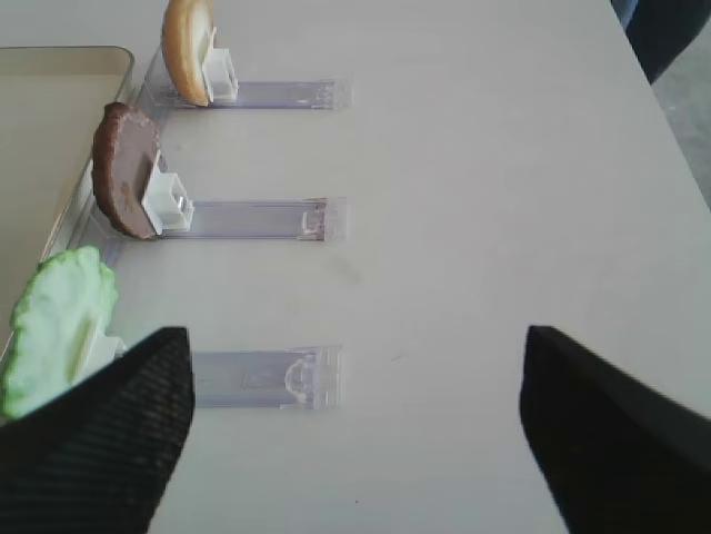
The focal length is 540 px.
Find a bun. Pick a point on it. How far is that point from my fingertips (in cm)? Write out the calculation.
Where the fingertips would meet: at (356, 360), depth ≈ 12.2 cm
Bun: at (189, 25), depth ≈ 41.7 cm
Forward = object depth - fingertip depth = 41.7 - 12.2 = 29.5 cm
Right of the fingertips ≈ -12.9 cm
Down from the fingertips ≈ -19.6 cm
Straight-line distance = √(forward² + right² + down²) = √(29.5² + (-12.9)² + (-19.6)²) = 37.7 cm
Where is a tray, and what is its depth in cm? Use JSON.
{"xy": [56, 89], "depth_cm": 50.6}
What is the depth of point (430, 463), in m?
0.30
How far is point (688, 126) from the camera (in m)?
1.67
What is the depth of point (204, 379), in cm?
33.4
